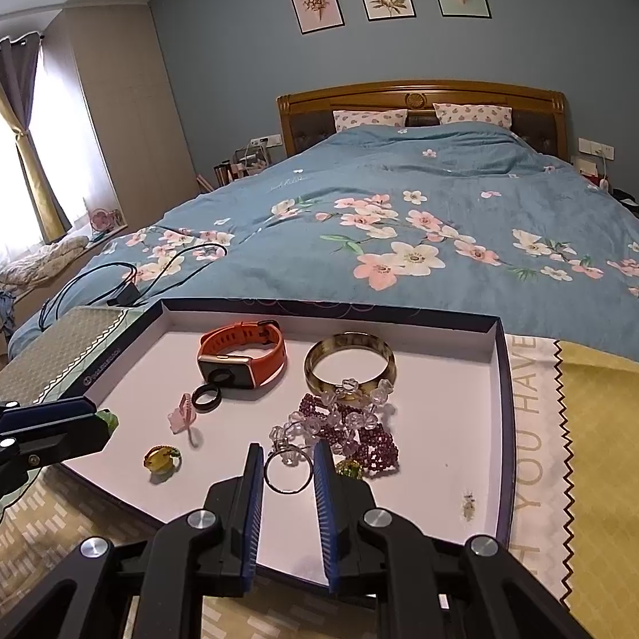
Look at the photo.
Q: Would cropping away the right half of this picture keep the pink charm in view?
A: Yes.
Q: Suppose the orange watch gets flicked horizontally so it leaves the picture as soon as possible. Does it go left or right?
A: Left.
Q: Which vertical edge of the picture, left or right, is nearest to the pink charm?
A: Left.
